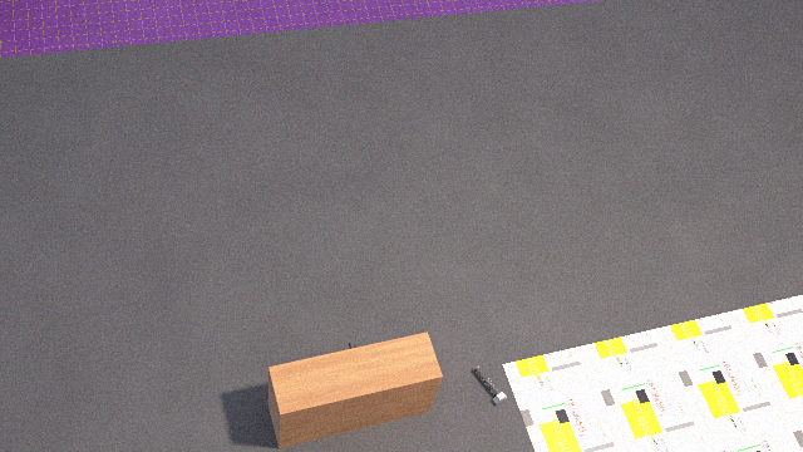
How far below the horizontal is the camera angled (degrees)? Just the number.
57

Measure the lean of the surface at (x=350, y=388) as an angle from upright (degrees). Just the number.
90

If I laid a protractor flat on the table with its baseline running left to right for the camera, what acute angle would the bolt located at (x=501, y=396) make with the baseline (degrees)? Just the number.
54

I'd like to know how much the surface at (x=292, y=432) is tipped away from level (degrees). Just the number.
90

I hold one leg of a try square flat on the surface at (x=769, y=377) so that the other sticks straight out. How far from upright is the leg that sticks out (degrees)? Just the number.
0

